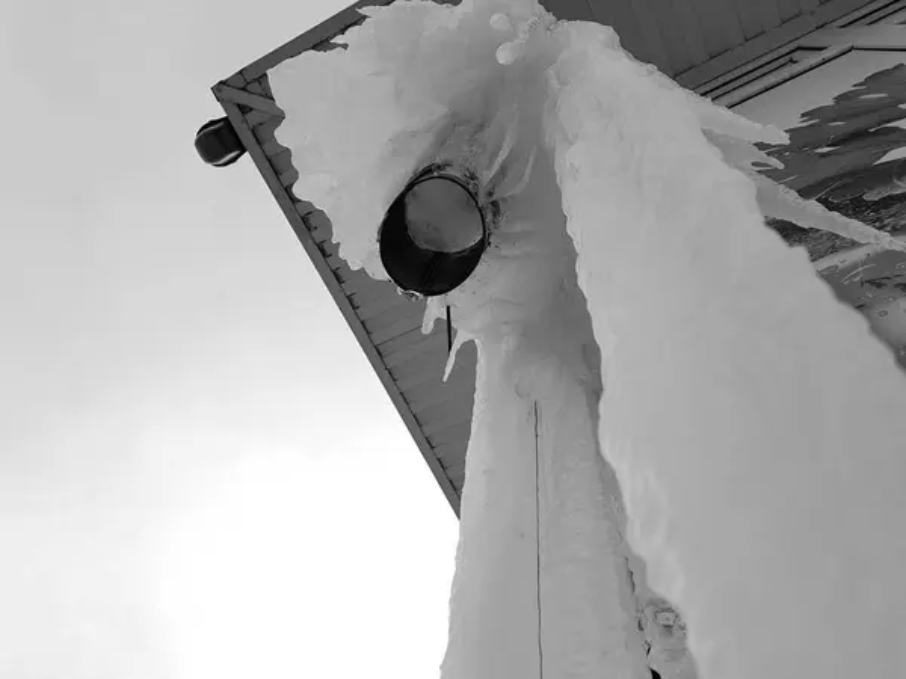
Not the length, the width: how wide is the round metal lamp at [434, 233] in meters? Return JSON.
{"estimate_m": 0.21}

